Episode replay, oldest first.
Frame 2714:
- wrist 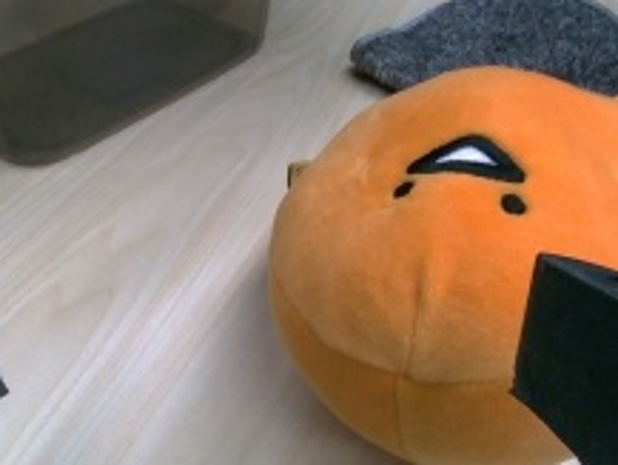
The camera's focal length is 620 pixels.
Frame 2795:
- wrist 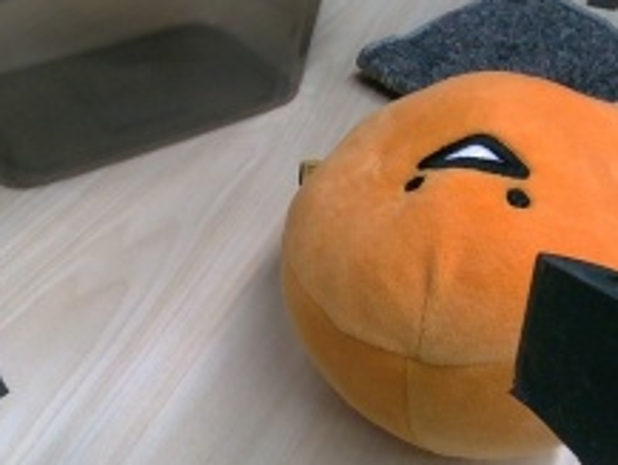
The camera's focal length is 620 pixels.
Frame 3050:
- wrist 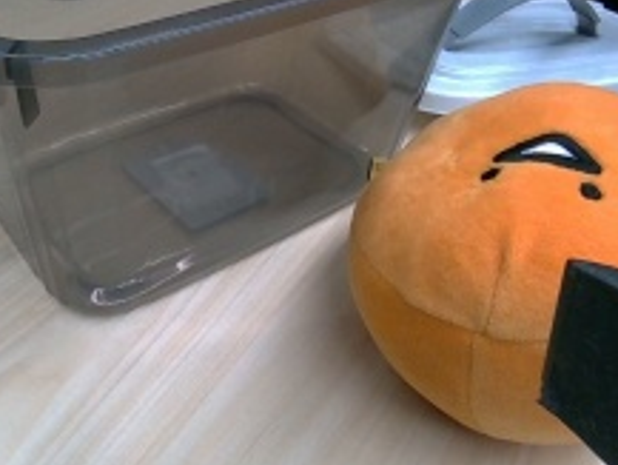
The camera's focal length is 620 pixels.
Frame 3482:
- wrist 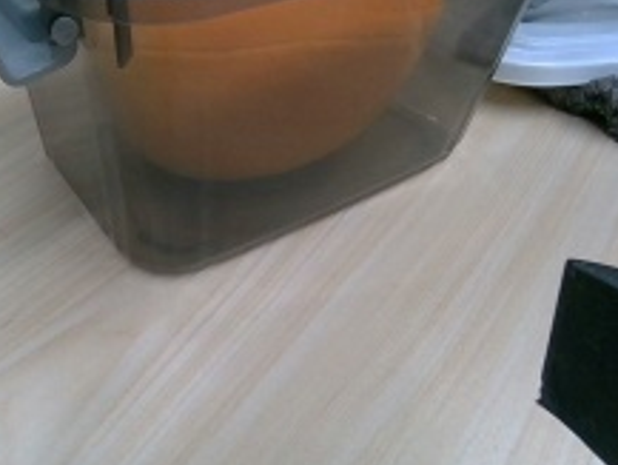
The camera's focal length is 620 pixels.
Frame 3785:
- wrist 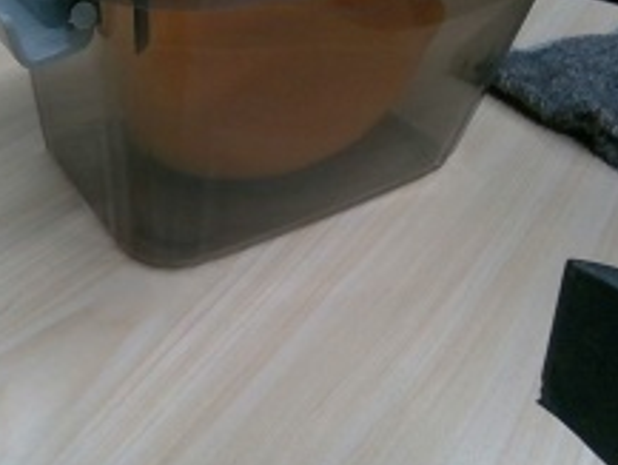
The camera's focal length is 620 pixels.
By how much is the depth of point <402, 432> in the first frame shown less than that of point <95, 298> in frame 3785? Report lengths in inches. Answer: 2.8 inches
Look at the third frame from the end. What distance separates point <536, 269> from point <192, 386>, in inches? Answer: Around 5.0 inches
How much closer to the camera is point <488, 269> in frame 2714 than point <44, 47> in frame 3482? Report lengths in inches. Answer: 1.2 inches
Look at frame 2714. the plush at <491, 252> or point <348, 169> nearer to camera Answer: The plush at <491, 252>
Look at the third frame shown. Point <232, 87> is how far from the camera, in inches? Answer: Around 8.4 inches
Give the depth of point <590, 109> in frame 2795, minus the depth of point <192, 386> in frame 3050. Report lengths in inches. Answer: -1.5 inches
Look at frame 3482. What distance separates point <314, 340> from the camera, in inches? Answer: Around 9.4 inches
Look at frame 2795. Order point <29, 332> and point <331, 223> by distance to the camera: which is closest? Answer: Point <331, 223>
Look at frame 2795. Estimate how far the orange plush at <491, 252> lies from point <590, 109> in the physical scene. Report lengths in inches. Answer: Around 2.6 inches
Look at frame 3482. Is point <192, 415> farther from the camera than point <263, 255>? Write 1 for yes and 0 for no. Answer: 0
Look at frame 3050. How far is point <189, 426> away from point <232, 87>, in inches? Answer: Around 4.8 inches
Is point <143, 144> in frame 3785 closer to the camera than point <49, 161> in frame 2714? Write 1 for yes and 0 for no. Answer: 1
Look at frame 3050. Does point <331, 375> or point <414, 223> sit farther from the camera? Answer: Point <331, 375>
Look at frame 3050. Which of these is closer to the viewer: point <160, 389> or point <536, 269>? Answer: Point <536, 269>
